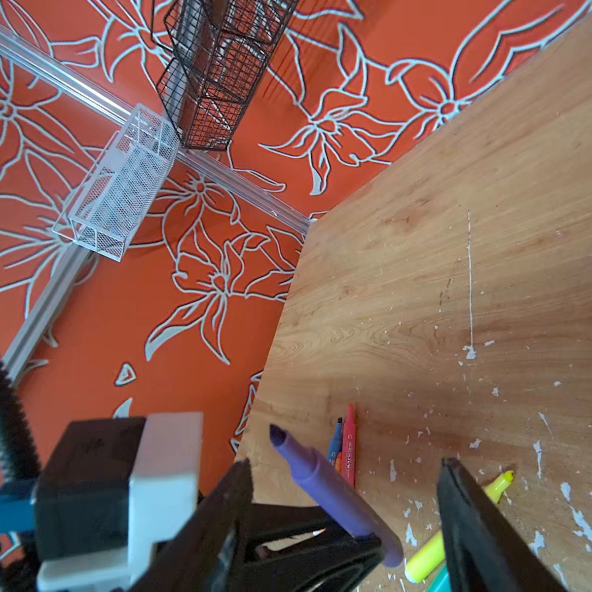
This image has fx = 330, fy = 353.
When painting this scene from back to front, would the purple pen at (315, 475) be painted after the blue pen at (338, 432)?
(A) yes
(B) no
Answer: (A)
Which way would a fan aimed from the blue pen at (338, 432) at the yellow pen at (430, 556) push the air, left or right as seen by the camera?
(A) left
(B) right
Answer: (B)
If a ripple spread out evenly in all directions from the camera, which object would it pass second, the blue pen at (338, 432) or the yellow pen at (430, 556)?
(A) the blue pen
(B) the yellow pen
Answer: (A)
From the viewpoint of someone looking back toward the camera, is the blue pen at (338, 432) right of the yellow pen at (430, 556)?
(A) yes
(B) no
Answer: (A)
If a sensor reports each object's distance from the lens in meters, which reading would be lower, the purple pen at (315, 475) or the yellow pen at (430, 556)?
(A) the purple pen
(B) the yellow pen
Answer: (A)
